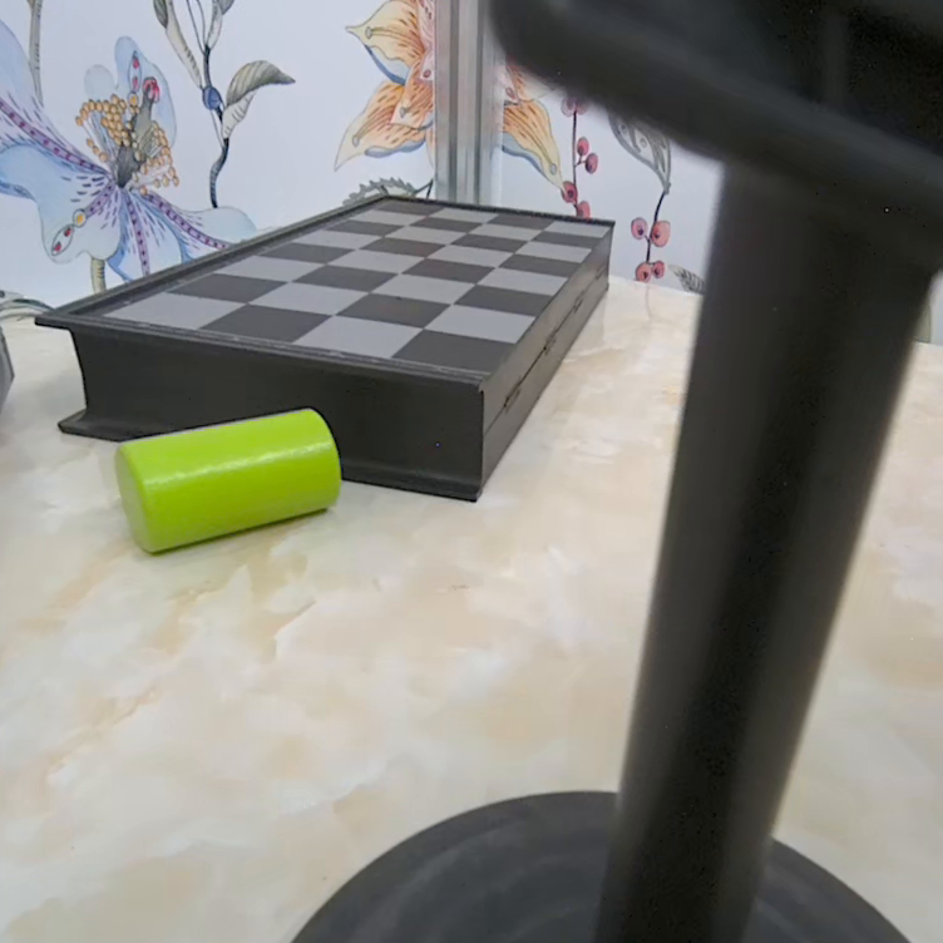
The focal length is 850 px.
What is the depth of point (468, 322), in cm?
32.2
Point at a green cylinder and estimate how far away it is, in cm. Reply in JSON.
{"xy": [245, 473], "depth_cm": 24.0}
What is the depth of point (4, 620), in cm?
21.3
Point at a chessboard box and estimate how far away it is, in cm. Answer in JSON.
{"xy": [336, 316], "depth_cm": 31.4}
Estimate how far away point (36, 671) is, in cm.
19.8
